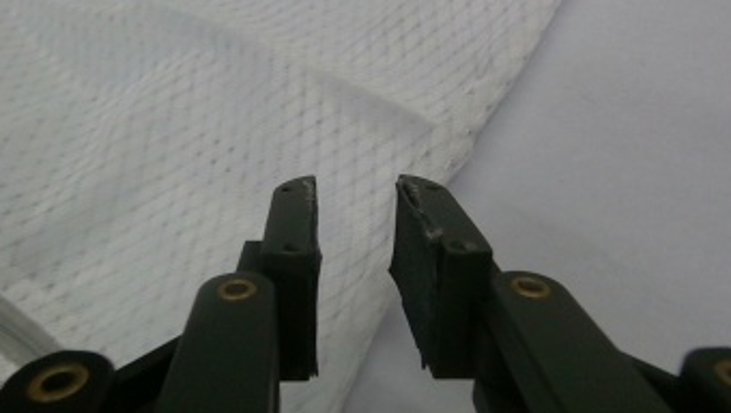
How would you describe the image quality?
Somewhat soft and grainy
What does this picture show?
A dark two-fingered gripper with brass-coloured rings at its joints is open above white mesh-like material lying on a plain pale surface.
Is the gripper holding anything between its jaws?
No, there is nothing held between the jaws.
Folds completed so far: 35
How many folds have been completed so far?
35 folds have been completed so far.
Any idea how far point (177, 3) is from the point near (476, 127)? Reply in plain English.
That's roughly 0.145m.
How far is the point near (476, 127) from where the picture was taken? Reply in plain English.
Around 0.161m.
